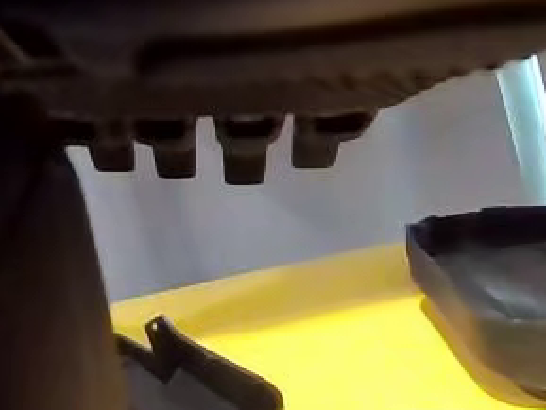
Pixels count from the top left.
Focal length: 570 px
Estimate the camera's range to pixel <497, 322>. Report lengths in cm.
Around 27.4 cm.

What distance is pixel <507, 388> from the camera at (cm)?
Around 27.7 cm.

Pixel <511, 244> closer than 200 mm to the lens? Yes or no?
No.

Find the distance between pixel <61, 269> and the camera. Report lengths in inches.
Around 2.5 in.

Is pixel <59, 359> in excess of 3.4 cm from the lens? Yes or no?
Yes.

